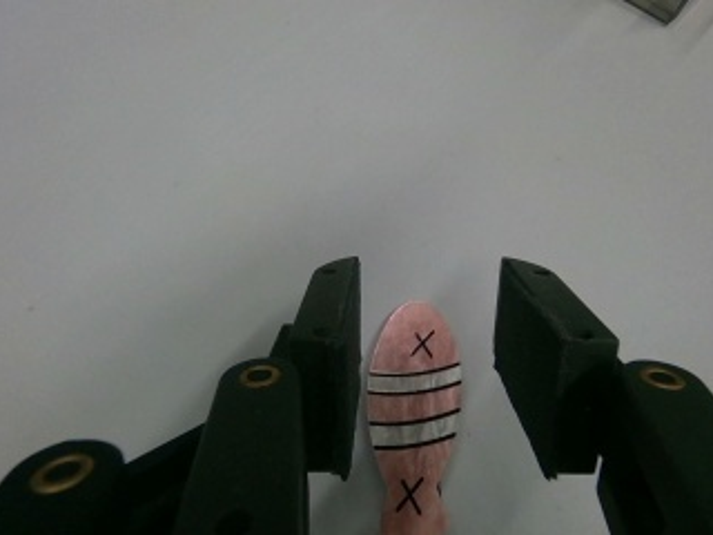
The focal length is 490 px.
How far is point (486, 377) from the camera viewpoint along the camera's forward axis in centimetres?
12.5

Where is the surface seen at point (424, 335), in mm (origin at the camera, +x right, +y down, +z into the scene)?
(17, 17, 120)

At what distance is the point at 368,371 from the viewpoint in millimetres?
113

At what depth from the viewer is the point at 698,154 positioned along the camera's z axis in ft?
0.546

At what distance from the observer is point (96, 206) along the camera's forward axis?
0.512ft

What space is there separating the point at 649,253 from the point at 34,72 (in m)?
0.224

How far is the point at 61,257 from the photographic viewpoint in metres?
0.148

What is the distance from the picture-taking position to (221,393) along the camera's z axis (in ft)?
0.215

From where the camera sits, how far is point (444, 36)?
195 mm

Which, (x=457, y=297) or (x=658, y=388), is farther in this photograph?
(x=457, y=297)

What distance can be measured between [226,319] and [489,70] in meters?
0.136

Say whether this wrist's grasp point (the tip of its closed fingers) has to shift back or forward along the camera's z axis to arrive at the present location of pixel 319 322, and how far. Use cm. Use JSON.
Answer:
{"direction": "back", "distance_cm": 3.5}

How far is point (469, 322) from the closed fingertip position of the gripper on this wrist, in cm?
3.0

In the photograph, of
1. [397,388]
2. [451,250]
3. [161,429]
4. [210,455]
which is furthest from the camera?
[451,250]

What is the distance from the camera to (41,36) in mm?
192

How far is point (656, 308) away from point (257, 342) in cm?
11.7

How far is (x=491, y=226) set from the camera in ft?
0.499

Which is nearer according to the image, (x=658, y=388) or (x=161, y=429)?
(x=658, y=388)

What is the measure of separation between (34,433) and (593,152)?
0.188 m

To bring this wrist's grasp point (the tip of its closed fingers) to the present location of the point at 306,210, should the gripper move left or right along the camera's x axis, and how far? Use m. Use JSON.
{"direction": "left", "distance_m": 0.033}

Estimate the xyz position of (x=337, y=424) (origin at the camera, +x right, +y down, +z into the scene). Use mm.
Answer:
(-3, 24, 74)

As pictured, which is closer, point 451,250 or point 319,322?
point 319,322

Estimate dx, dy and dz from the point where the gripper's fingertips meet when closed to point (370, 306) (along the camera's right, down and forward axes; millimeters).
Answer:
(-13, 4, 27)

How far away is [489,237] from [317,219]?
0.054 m

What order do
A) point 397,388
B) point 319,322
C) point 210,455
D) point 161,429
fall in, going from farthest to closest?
point 161,429 → point 397,388 → point 319,322 → point 210,455

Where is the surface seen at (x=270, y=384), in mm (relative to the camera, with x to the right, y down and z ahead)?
(-12, 16, 67)
